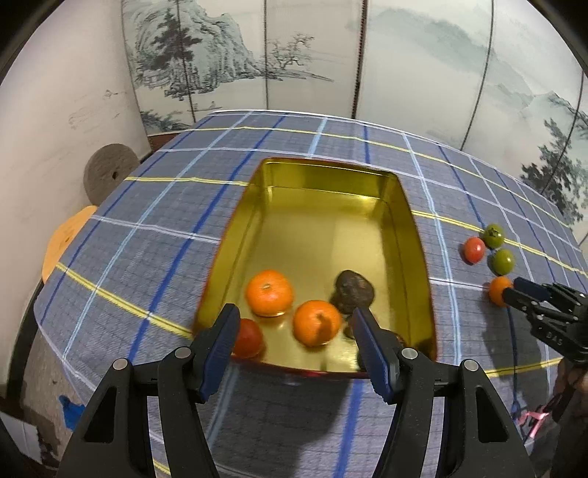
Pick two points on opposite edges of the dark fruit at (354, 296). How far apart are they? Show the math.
Physical size: about 3.8 cm
Edges: (334, 279), (368, 308)
Size in the image = sqrt((368 - 334)^2 + (308 - 279)^2) = 45 px
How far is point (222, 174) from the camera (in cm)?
33.5
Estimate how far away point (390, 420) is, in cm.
13.4
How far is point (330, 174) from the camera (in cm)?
28.0
